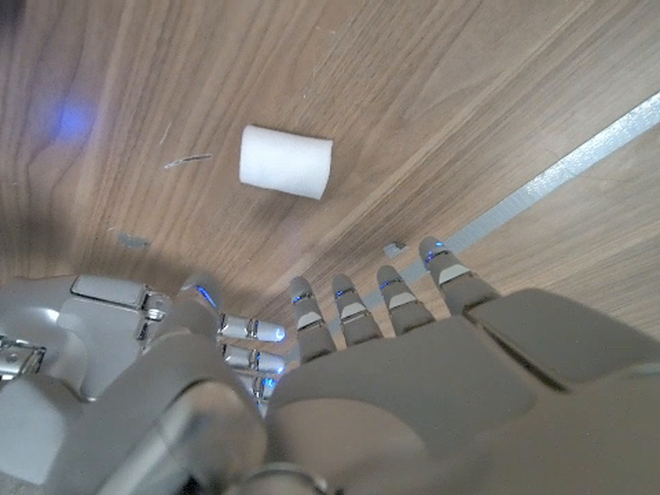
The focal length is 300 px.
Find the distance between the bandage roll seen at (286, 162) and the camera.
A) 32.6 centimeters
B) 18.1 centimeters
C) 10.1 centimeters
B
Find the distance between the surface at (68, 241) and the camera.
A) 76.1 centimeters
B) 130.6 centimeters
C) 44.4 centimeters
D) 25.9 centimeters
D
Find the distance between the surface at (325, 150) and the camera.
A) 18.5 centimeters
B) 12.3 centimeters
A
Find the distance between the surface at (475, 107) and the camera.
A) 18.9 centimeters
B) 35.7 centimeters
A
